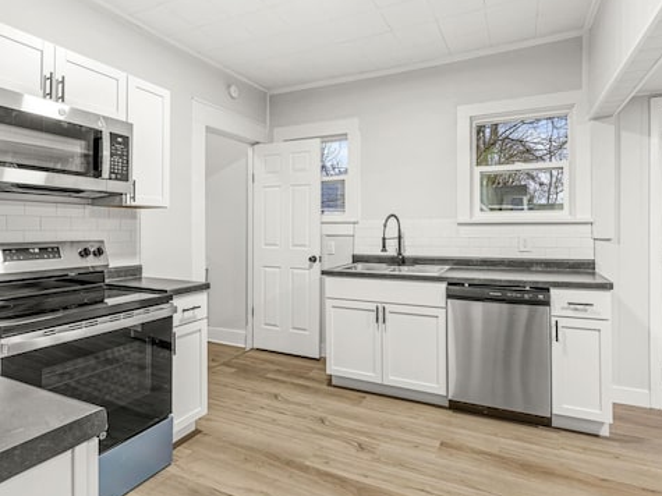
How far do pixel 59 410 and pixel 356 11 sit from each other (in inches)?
112

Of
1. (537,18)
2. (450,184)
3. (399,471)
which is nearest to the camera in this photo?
(399,471)

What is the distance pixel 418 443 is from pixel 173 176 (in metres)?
2.47

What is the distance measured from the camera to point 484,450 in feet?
7.84

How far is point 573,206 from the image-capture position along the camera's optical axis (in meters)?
3.18

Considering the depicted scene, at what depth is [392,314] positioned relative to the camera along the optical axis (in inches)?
122

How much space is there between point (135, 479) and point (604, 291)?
269 centimetres

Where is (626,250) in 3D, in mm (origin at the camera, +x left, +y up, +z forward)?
(-2094, -10, 2993)

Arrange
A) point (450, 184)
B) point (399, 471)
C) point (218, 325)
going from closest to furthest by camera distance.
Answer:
point (399, 471), point (450, 184), point (218, 325)

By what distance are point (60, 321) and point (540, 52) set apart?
355 cm

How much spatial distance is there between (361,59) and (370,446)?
9.57 feet

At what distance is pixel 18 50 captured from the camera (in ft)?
6.23

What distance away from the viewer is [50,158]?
1.96m

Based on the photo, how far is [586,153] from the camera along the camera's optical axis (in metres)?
3.09

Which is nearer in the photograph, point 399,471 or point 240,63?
point 399,471

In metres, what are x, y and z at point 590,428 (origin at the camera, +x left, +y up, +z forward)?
(-1.56, -1.08, 2.58)

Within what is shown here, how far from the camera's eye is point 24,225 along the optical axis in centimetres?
224

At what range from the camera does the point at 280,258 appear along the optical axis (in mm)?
4144

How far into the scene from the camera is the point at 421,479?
2.12 metres

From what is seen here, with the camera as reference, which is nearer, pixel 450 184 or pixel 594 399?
pixel 594 399

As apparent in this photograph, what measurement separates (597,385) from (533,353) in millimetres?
371

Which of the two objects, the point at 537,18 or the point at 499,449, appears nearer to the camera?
the point at 499,449

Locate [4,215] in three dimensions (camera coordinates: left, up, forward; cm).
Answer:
(166, 17, 216)
